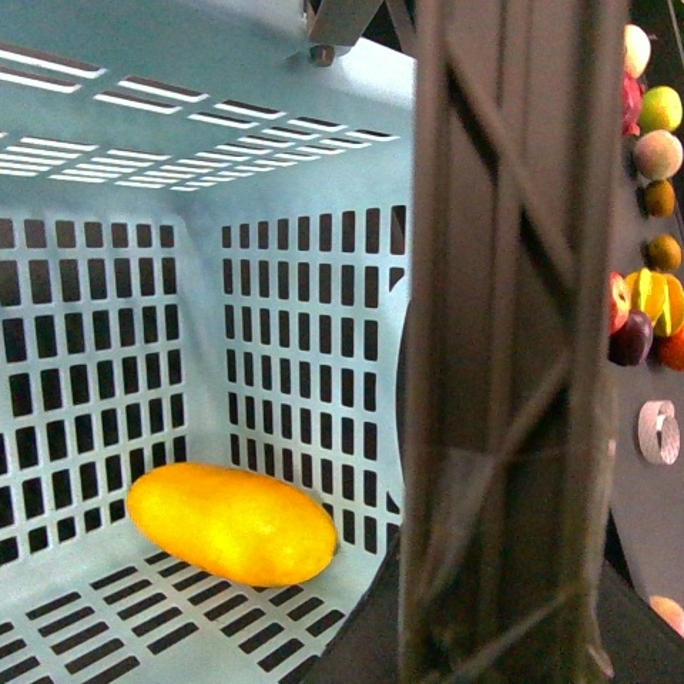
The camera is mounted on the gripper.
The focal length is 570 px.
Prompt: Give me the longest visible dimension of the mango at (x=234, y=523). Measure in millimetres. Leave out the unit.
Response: 126

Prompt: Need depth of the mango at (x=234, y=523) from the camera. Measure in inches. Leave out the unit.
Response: 11.8

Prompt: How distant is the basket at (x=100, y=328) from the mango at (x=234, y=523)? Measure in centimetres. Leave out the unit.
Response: 13.2

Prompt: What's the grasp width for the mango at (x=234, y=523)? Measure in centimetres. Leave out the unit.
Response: 5.8

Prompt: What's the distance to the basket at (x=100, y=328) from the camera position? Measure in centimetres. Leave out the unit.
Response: 31.6

